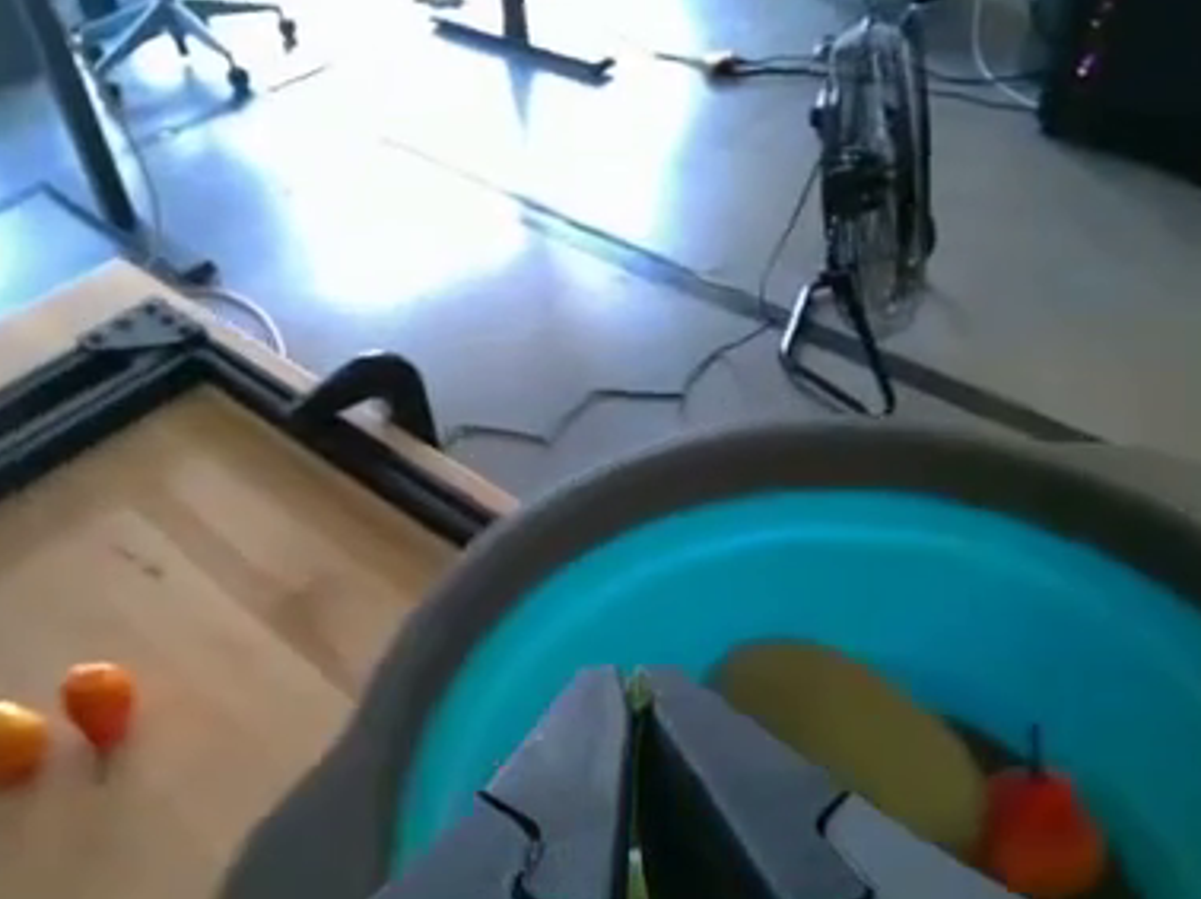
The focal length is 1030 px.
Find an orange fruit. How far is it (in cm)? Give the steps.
Pixel: (11, 732)
Endpoints: (11, 703), (11, 786)
Size in the image = 786 - 703 = 83 px
Physical size ≈ 3.6 cm
Distance from the camera = focal length × physical size / size in the image = 1030 × 3.6 / 83 = 44.7 cm
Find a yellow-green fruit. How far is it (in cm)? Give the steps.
Pixel: (830, 709)
Endpoints: (744, 645), (981, 816)
Size in the image = √((981 - 744)² + (816 - 645)²) = 292 px
Physical size ≈ 6.2 cm
Distance from the camera = focal length × physical size / size in the image = 1030 × 6.2 / 292 = 21.9 cm
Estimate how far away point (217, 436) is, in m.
0.608
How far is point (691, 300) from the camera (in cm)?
218.8
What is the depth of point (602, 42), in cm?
321.1
